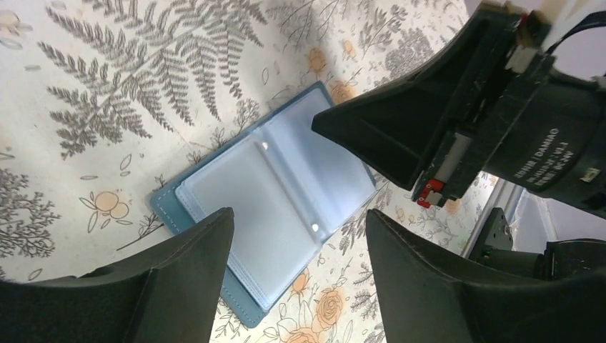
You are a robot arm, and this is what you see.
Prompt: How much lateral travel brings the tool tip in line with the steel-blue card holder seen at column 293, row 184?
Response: 6mm left

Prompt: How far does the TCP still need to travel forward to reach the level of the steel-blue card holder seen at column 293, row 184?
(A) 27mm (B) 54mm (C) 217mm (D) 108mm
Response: B

